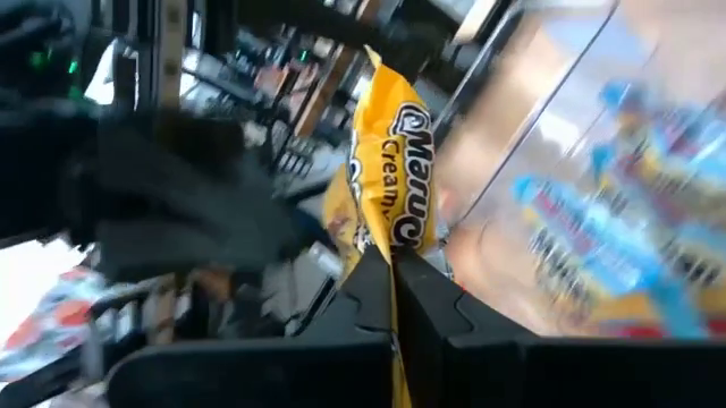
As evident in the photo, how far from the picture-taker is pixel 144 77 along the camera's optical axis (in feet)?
0.485

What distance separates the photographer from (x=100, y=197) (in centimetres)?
14.5

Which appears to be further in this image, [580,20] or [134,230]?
[580,20]

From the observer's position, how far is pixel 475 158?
1.795 ft

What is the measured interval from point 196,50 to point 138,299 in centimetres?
11.9

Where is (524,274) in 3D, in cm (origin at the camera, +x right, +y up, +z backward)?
(17.5, -7.6, -39.1)

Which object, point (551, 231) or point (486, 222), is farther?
point (486, 222)

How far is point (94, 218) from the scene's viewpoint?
0.483 ft

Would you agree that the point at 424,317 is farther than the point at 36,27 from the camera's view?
No

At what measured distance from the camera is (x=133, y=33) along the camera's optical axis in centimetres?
14.4

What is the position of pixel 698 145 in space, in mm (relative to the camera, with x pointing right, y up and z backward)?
(189, 32, -205)

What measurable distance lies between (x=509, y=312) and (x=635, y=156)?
20.8 cm

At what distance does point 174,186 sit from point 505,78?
0.543 m

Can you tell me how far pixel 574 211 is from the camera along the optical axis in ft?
0.833

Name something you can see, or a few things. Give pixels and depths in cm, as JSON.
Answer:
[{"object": "yellow packet", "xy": [391, 183], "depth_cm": 11.0}]

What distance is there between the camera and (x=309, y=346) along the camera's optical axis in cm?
3.5

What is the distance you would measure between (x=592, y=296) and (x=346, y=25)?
44.4 cm

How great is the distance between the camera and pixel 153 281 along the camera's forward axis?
0.172m
